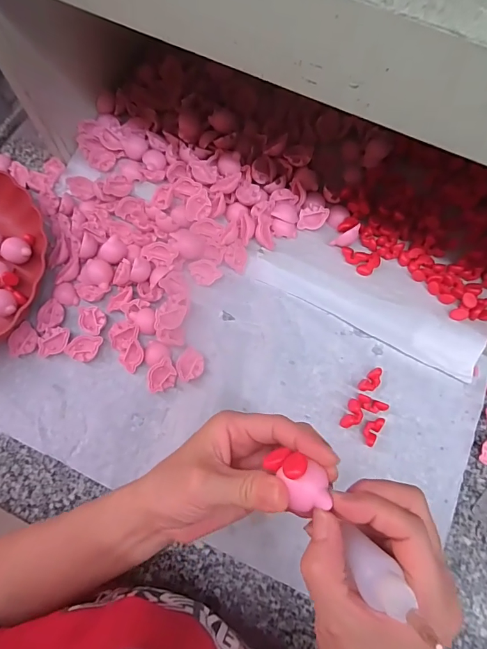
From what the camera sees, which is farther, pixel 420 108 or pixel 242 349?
pixel 242 349

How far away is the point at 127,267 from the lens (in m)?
0.412

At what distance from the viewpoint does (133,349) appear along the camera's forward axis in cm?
41.0

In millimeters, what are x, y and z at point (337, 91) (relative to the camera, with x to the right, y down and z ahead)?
(57, -140, 233)

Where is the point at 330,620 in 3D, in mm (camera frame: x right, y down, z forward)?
(42, 145, 189)

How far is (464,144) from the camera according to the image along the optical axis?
0.752 ft

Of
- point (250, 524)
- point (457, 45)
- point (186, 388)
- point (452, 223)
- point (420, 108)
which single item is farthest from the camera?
point (452, 223)

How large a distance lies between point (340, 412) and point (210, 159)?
0.324 meters

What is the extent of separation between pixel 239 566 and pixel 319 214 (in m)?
0.377

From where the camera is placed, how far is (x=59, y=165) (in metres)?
0.478

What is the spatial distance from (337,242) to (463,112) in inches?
9.04

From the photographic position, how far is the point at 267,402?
0.412 meters

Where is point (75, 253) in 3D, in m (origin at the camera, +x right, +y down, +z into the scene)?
(-0.190, -0.080, 0.439)

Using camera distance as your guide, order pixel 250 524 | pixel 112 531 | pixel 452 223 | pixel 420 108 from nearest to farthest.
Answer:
pixel 420 108
pixel 112 531
pixel 250 524
pixel 452 223

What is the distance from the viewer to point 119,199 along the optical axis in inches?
18.33

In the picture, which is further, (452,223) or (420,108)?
(452,223)

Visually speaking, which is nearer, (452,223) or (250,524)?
(250,524)

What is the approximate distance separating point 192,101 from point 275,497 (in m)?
0.465

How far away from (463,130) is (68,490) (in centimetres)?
43.3

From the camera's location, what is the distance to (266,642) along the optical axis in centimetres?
35.0

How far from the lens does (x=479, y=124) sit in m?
0.217

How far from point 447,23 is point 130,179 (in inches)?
14.33

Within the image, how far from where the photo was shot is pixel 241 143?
0.476 meters
